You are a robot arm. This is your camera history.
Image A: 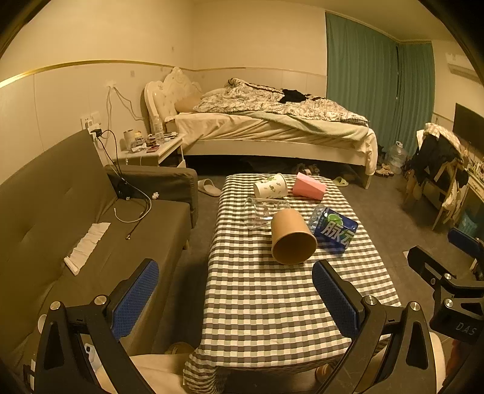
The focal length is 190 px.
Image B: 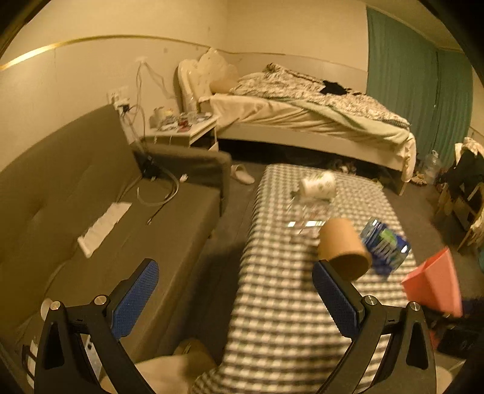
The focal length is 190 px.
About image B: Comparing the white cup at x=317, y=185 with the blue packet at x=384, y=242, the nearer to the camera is the blue packet.
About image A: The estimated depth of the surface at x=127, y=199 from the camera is 0.907 m.
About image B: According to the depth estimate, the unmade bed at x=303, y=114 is 1.215 m from the camera.
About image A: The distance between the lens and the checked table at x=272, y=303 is 0.284 m.
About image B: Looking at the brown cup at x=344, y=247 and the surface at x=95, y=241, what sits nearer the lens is the brown cup at x=344, y=247.
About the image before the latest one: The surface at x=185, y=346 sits 0.527 m from the camera.
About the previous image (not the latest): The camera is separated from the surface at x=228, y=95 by 1.530 m.
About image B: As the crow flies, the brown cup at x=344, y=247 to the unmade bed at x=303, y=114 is 1.293 m.
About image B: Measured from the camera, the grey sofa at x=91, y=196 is 0.633 m away.
